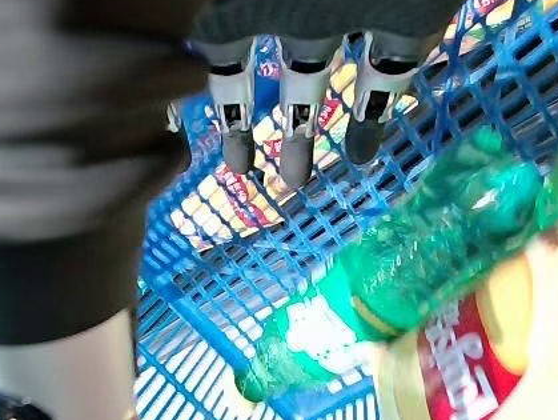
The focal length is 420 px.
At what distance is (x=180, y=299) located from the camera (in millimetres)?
332

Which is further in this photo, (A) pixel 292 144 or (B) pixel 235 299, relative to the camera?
(B) pixel 235 299

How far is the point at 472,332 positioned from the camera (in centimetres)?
12.0

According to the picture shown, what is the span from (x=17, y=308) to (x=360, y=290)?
0.444 ft

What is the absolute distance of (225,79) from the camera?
15.5 cm

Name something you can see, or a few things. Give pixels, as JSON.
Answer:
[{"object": "green bottle", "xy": [389, 274]}]

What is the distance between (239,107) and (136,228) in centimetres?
12.0

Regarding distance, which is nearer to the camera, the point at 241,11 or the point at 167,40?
the point at 167,40

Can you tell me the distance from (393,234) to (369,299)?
0.027m

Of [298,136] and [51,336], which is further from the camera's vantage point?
[298,136]

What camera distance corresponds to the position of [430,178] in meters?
0.185

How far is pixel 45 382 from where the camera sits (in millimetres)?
62

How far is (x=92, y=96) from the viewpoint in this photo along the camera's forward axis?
4.7 centimetres

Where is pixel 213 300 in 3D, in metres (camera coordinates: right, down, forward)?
(-0.052, 0.073, 0.328)

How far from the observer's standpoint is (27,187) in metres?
0.048

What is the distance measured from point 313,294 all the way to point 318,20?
12.5 centimetres

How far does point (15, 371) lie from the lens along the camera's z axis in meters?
0.060

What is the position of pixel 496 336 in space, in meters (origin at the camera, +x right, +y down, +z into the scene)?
(0.057, 0.033, 0.113)
